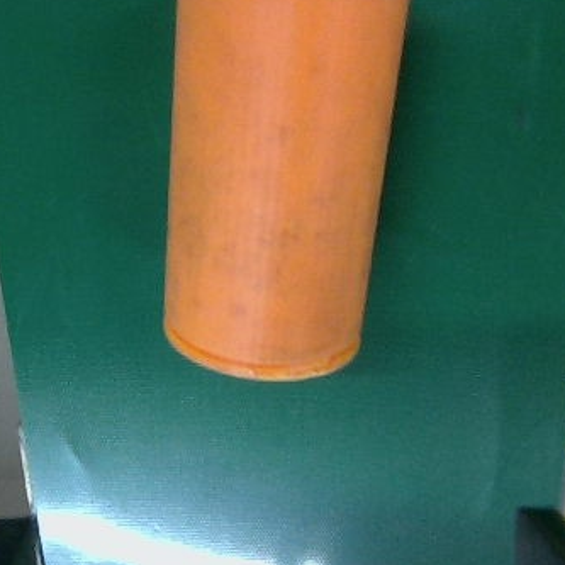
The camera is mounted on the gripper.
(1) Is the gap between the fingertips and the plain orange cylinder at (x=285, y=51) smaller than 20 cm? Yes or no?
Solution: yes
